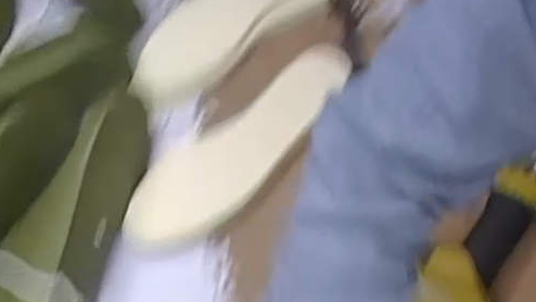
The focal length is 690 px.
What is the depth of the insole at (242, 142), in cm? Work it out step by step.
Edges: (123, 234), (350, 68)
Real size ≈ 26.4 cm
Size in pixels = √((350 − 123)² + (234 − 68)²) = 281 px
Depth = focal length × real size / size in pixels = 690 × 26.4 / 281 = 64.8 cm
